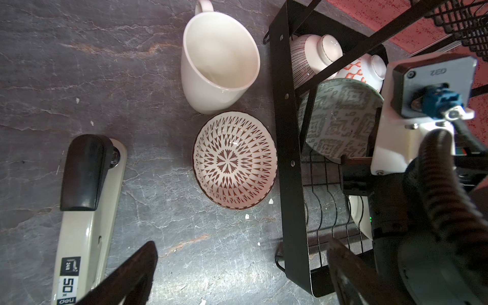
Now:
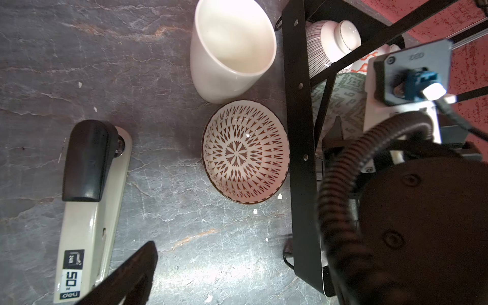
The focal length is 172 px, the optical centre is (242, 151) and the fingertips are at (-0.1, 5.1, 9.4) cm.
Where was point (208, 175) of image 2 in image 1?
[199, 183]
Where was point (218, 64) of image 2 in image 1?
[205, 81]
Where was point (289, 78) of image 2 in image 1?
[276, 89]
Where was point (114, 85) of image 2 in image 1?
[110, 100]
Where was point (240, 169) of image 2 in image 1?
[231, 176]
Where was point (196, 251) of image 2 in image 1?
[189, 257]
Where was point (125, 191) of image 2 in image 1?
[121, 200]
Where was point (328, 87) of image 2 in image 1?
[310, 97]
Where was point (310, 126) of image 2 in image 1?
[296, 134]
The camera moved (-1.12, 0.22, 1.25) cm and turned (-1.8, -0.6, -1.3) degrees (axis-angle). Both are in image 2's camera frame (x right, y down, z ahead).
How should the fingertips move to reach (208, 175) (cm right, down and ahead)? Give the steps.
Same point in image 1: (199, 183)
Lens distortion: small
Without the rotation = (199, 183) rotated by (1.8, 0.6, 1.3) degrees = (200, 176)
Disparity in x = 200 - 208 = -8 px, too small to triangulate
Estimated depth ≈ 17.7 cm
Right of the camera = (x - centre x) * depth / focal length = (208 - 242) * 17.7 / 172 = -3.5 cm
Down from the camera = (y - centre y) * depth / focal length = (175 - 151) * 17.7 / 172 = 2.5 cm
Offset = (right, down, depth) - fingertips = (-3.5, 2.5, 17.7) - (-0.1, 5.1, 9.4) = (-3.4, -2.6, 8.3) cm
Is that point where the fingertips would close? no
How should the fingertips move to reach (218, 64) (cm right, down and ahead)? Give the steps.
Same point in image 1: (205, 81)
Lens distortion: small
Without the rotation = (205, 81) rotated by (1.8, 0.6, 1.3) degrees = (208, 74)
Disparity in x = 208 - 218 = -10 px
Pixels from centre = 208 - 242 = -34 px
Depth = (focal length * move right - pixels from centre * move ahead) / disparity = (172 * (-1.12) - (-34) * 1.25) / (-10) = (-192.64 - (-42.5)) / (-10) = -150.14 / (-10) = 15.0 cm
Right of the camera ≈ -2.1 cm
Down from the camera ≈ -7.1 cm
Offset = (right, down, depth) - fingertips = (-2.1, -7.1, 15.0) - (-0.1, 5.1, 9.4) = (-2.0, -12.2, 5.6) cm
Is that point where the fingertips would close? no
